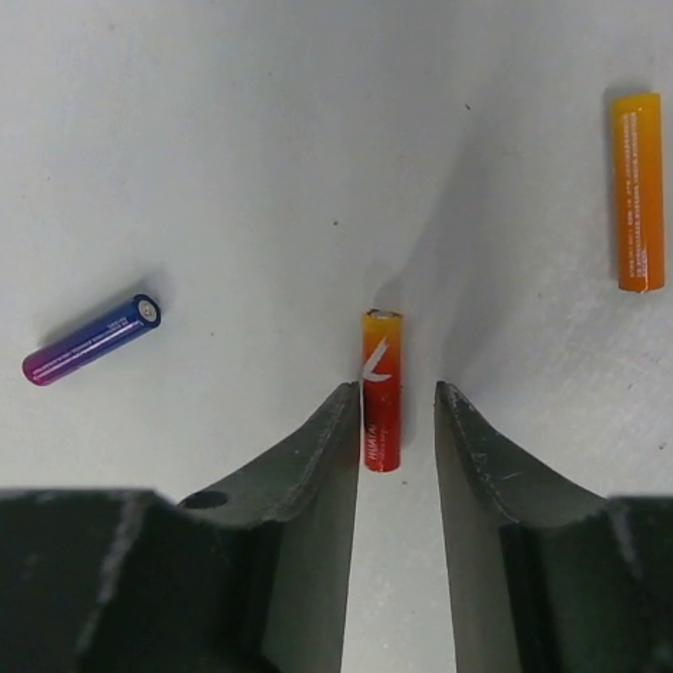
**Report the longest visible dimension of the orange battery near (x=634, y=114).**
In the real world, the longest dimension of the orange battery near (x=634, y=114) is about 0.042 m.

